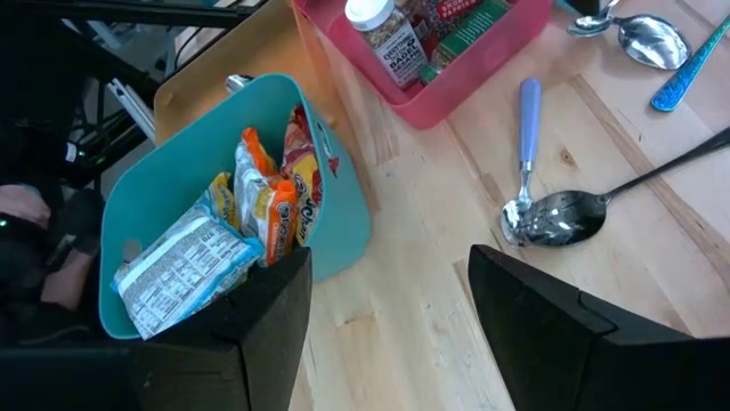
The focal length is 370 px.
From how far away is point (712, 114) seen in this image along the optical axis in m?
0.28

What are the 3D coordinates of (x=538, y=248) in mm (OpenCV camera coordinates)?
(145, 36, 307)

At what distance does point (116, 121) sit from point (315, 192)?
1.763 feet

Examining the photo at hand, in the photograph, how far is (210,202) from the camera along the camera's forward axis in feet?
1.36

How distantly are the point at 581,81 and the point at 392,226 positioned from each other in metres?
0.22

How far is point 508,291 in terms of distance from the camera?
9.1cm

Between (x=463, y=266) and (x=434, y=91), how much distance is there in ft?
0.53

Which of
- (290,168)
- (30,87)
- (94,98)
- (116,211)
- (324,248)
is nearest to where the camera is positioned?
(324,248)

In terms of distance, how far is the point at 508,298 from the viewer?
91 mm

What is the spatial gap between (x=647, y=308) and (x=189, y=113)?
60.2 centimetres

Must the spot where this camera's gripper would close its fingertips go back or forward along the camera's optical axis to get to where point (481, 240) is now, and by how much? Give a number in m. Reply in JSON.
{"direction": "forward", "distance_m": 0.222}

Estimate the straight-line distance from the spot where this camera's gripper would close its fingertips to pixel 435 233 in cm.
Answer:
25.1

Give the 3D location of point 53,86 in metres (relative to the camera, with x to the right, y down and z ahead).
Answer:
(-0.521, -0.198, 0.619)

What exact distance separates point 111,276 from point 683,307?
0.50 metres

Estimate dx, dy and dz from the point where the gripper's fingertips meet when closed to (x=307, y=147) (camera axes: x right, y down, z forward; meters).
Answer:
(-0.061, -0.070, 0.230)

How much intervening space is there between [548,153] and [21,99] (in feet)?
2.53

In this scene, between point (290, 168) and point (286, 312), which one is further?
point (290, 168)

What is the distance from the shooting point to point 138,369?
37 millimetres

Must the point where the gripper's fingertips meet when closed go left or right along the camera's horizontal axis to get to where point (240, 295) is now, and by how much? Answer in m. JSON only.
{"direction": "left", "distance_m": 0.035}

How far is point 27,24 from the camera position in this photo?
0.45 meters

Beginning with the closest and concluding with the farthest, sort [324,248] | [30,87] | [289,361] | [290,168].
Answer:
[289,361], [324,248], [290,168], [30,87]

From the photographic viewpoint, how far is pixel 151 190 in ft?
1.41

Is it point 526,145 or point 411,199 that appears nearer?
point 526,145

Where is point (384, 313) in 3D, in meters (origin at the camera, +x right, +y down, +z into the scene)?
(0.021, 0.103, 0.353)

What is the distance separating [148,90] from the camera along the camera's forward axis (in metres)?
0.56

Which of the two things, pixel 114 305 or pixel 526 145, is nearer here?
pixel 526 145

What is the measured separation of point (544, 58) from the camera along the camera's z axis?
1.156 ft
